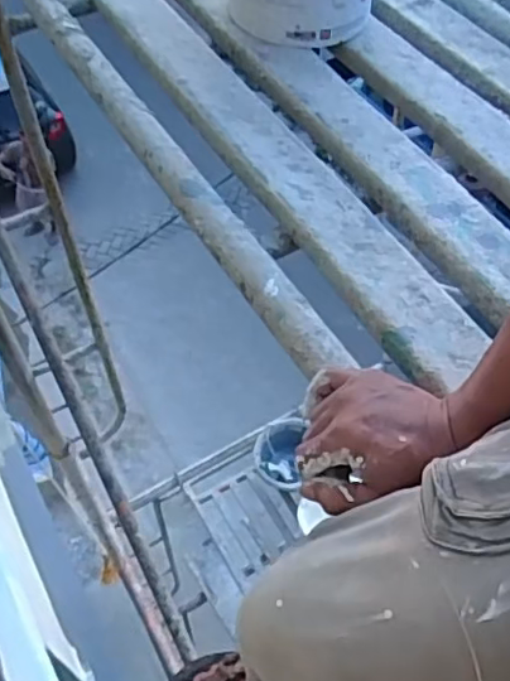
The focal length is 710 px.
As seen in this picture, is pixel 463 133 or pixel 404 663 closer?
pixel 404 663

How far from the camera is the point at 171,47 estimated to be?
0.815m

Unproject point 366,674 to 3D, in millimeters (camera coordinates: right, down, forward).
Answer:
(65, 182, 406)

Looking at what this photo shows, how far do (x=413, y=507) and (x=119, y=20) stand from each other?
0.714 meters

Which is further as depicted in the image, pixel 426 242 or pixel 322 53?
pixel 322 53

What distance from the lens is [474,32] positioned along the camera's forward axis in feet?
2.793

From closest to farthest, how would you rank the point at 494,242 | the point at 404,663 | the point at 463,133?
1. the point at 404,663
2. the point at 494,242
3. the point at 463,133

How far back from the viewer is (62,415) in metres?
1.983

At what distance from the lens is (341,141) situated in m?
0.717

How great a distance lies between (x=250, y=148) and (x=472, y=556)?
47.2cm

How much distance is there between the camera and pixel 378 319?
590 millimetres

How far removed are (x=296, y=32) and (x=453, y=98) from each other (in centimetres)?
20.2

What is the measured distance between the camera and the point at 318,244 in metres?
0.636

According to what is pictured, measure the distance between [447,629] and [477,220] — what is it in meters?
0.397

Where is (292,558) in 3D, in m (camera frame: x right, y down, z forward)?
(0.026, 0.134, 0.458)

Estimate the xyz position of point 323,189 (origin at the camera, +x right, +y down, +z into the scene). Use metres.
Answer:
(0.070, -0.150, 0.679)

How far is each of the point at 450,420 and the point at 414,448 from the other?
3.5 centimetres

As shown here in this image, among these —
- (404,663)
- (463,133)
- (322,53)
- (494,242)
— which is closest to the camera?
(404,663)

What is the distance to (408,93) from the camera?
77.7cm

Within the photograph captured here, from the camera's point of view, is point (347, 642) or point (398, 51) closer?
point (347, 642)

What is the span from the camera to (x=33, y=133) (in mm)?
1250

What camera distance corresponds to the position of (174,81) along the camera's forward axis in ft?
2.575

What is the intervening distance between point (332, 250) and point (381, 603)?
323 mm
